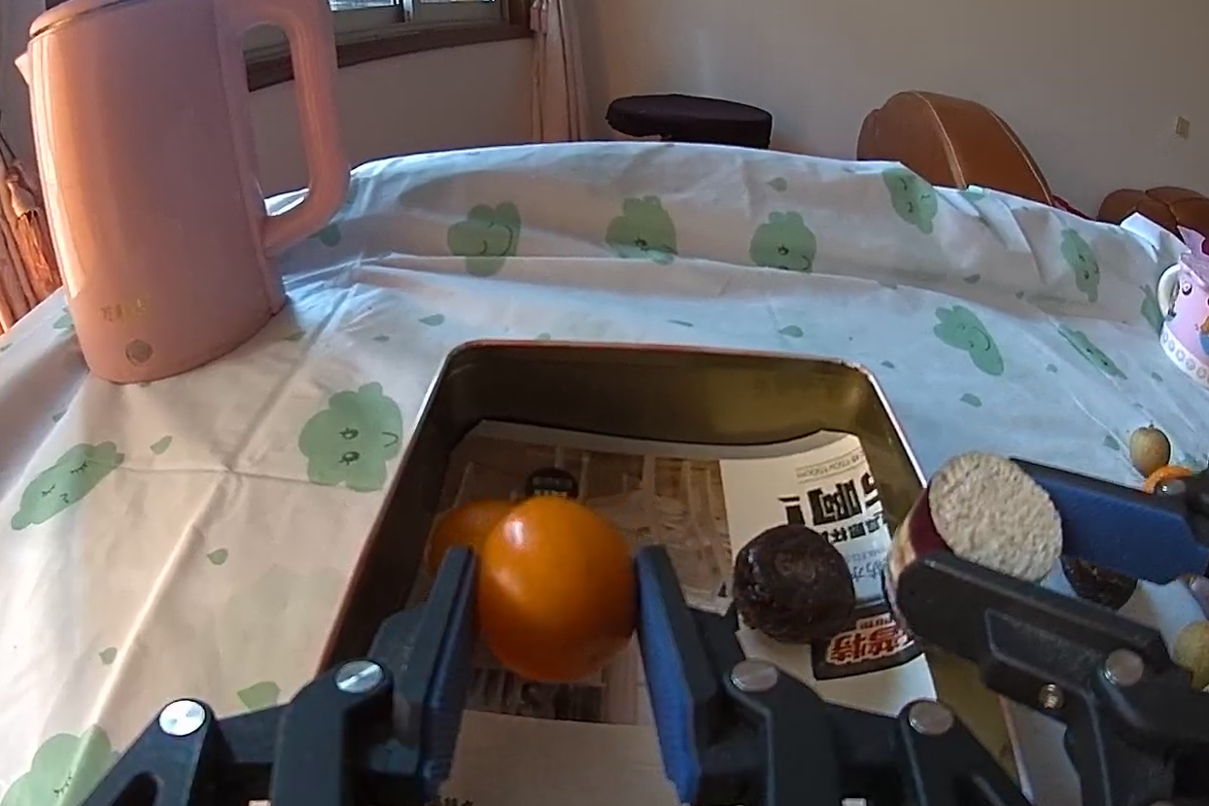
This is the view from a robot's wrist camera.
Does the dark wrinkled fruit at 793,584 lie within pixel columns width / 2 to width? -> yes
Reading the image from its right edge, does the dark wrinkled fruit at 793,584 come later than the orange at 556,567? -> no
